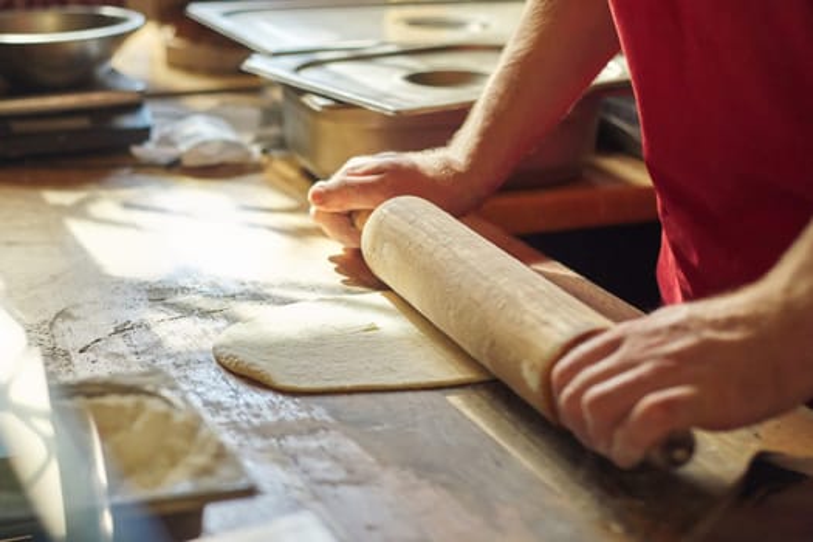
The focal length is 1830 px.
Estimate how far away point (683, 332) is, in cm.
136.7
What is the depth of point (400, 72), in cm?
210.4
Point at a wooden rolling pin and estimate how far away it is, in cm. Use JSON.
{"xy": [485, 302], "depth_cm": 151.8}
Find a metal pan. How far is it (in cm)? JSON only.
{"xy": [401, 75], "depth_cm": 208.8}
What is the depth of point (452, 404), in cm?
151.9
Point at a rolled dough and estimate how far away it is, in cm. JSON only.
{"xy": [346, 349], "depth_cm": 158.9}
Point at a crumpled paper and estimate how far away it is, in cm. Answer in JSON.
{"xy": [195, 144], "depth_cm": 211.8}
